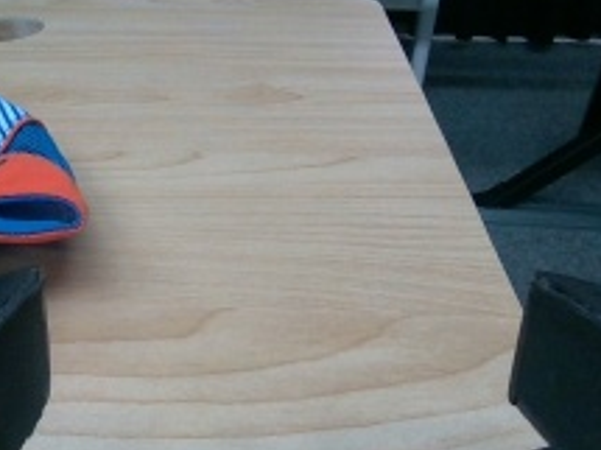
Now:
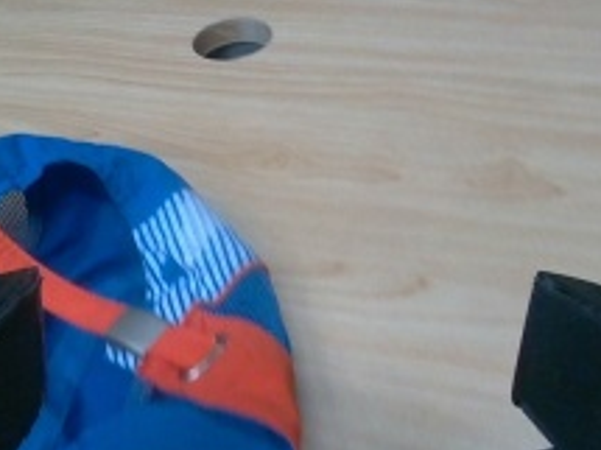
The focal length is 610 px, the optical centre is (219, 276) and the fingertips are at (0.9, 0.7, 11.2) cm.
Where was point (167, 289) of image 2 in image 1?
out of view
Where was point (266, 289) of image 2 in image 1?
[44, 134]
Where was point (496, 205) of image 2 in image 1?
[251, 107]
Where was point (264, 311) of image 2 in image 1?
[42, 148]
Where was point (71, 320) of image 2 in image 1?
out of view
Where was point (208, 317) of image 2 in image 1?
out of view
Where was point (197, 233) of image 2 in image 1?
out of view
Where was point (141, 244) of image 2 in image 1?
out of view
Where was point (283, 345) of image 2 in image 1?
[66, 168]
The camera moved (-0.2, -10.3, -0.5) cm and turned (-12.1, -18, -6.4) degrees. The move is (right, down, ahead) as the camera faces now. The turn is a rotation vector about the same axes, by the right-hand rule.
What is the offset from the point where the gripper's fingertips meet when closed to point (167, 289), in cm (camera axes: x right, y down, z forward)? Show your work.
Match in image 1: out of view, so can't triangulate
Depth by eye ~ 22.4 cm
Right of the camera = (x - centre x) * depth / focal length = (167 - 219) * 22.4 / 610 = -1.9 cm
Down from the camera = (y - centre y) * depth / focal length = (289 - 276) * 22.4 / 610 = 0.5 cm
From the fingertips = (right, down, depth) - fingertips = (-1.9, 0.5, 22.4) - (0.9, 0.7, 11.2) = (-2.8, -0.2, 11.2) cm
Between the fingers? no
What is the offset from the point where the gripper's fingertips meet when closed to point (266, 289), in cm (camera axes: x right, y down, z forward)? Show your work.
Match in image 1: (44, 134)
Lens distortion: small
With the camera's turn undone = (44, 134) rotated by (12.1, 18, 6.4) degrees = (260, -13)
Parallax in y = -13 - 289 = -302 px
Pixels from centre = -13 - 276 = -289 px
Depth = (focal length * move down - pixels from centre * move ahead) / parallax = (610 * (-10.3) - (-289) * (-0.5)) / (-302) = (-6283 - 144.5) / (-302) = -6427.5 / (-302) = 21.3 cm
Right of the camera = (x - centre x) * depth / focal length = (266 - 219) * 21.3 / 610 = 1.6 cm
Down from the camera = (y - centre y) * depth / focal length = (289 - 276) * 21.3 / 610 = 0.5 cm
From the fingertips = (right, down, depth) - fingertips = (1.6, 0.5, 21.3) - (0.9, 0.7, 11.2) = (0.7, -0.2, 10.1) cm
Between the fingers? no
